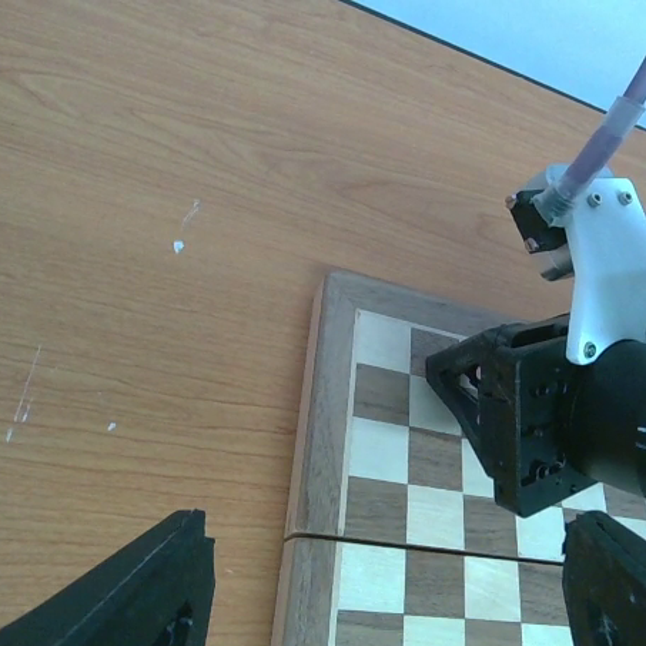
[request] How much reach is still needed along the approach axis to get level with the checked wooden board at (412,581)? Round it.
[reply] about 0.11 m
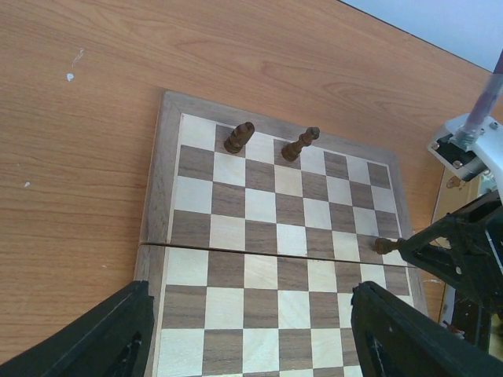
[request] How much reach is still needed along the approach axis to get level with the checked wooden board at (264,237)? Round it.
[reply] about 0.16 m
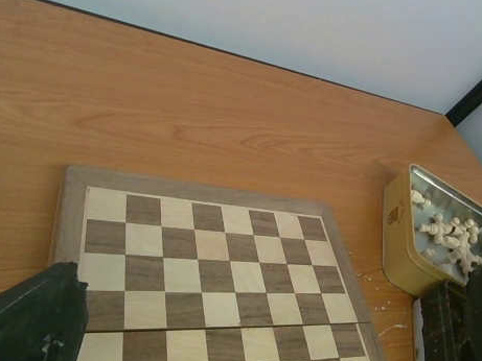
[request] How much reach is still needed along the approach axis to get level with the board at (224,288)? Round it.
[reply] about 0.19 m
